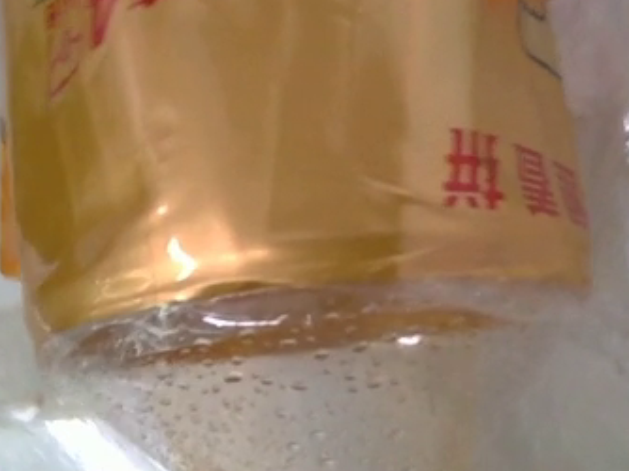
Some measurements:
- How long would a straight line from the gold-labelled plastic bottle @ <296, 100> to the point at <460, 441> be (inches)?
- about 1.5 in
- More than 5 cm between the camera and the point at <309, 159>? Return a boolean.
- true
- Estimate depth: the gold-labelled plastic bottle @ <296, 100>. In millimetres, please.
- about 68 mm
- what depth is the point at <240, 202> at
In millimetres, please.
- about 67 mm
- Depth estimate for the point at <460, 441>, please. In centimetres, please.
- about 7.6 cm
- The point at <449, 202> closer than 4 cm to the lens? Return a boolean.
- false
